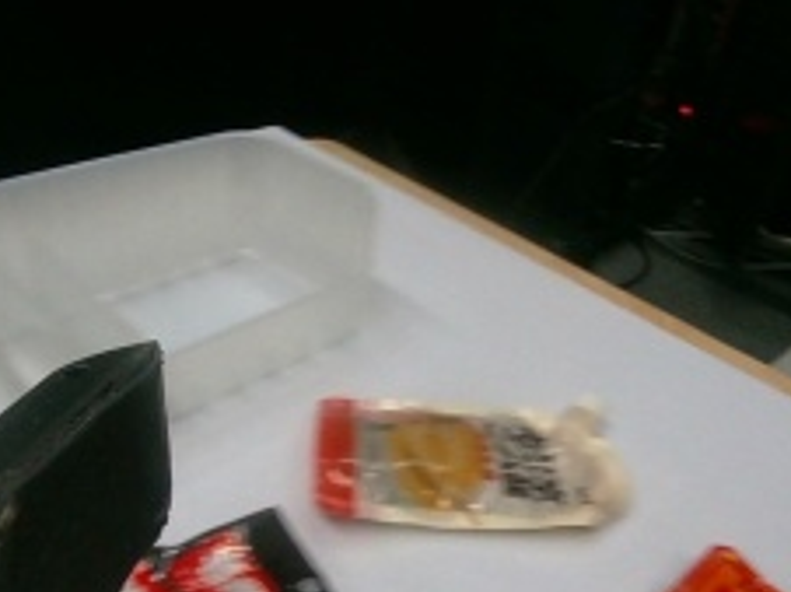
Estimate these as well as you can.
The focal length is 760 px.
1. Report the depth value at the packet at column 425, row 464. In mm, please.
around 380mm
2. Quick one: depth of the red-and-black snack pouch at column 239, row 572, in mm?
around 323mm
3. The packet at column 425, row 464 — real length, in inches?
around 6.3in
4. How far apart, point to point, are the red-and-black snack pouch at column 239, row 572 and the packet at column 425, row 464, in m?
around 0.105m
